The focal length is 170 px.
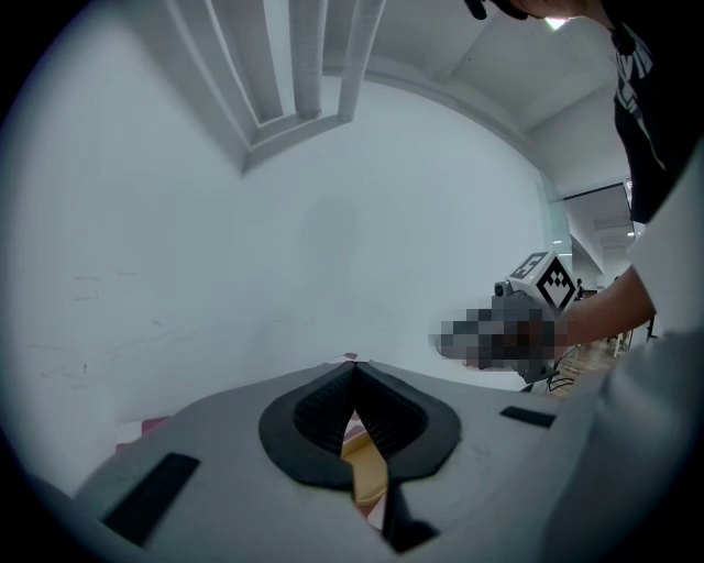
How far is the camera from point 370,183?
2.549 feet

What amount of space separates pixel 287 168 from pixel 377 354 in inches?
41.42

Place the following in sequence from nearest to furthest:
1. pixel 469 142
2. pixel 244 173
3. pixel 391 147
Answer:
pixel 244 173 < pixel 391 147 < pixel 469 142

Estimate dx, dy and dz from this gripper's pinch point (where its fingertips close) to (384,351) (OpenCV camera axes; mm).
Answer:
(150, 310, 698)

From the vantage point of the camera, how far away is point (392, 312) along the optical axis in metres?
0.809

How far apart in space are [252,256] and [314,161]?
569 millimetres

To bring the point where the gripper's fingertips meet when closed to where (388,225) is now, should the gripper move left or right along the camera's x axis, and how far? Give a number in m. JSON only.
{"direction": "right", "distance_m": 0.168}

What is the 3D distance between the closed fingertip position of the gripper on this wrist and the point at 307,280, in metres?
0.674

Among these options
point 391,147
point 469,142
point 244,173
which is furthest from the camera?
point 469,142

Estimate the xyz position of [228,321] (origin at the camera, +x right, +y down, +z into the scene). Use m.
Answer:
(-0.599, 0.196, 0.673)

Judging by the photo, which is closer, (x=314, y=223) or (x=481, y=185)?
(x=314, y=223)

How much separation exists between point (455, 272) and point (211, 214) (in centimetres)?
121.8

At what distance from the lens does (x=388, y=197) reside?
79.4 cm

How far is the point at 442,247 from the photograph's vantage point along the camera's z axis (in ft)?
2.780

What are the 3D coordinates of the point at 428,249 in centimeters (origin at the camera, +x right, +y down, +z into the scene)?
(39.9, -16.9, 83.4)

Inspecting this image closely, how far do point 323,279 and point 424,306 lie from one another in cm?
53.4

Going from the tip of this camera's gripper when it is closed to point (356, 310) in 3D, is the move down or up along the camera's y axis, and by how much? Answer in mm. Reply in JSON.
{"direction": "down", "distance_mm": 89}

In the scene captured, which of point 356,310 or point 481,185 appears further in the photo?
point 481,185

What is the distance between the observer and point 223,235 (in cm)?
63.9

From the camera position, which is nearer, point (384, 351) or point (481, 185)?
point (384, 351)

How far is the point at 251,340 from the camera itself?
0.705 metres

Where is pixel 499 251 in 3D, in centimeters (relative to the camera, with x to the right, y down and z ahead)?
(101.9, -20.6, 92.9)

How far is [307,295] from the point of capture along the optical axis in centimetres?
74.6

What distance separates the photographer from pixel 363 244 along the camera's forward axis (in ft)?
2.558

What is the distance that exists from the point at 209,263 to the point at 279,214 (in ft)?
1.231

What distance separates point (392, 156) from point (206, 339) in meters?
1.252

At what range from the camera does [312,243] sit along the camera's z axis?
74.3 cm
